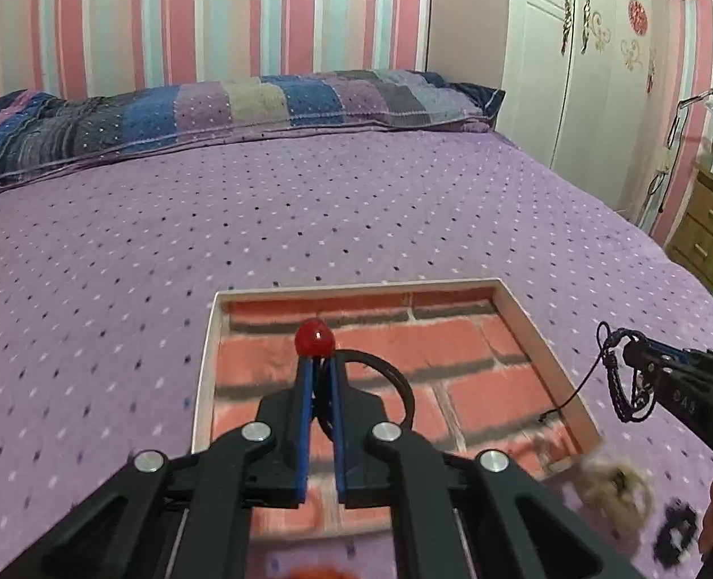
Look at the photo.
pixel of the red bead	(x=314, y=337)
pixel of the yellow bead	Not in this picture
